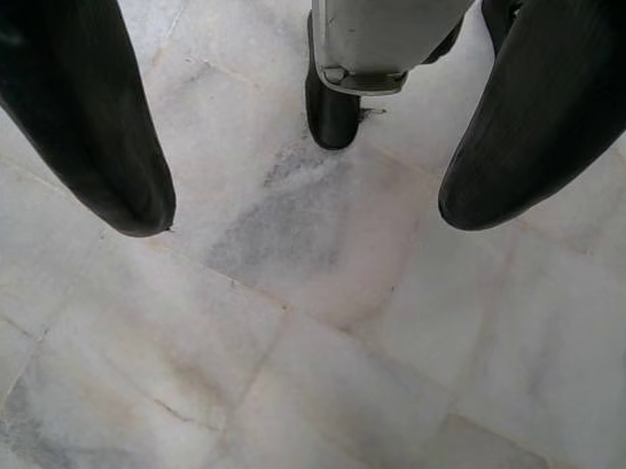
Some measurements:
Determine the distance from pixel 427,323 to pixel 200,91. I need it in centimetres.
43.4
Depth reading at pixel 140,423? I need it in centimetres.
59.7
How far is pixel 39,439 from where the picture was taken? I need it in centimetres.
58.8
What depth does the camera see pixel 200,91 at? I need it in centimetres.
59.7
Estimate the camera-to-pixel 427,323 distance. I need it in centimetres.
62.6
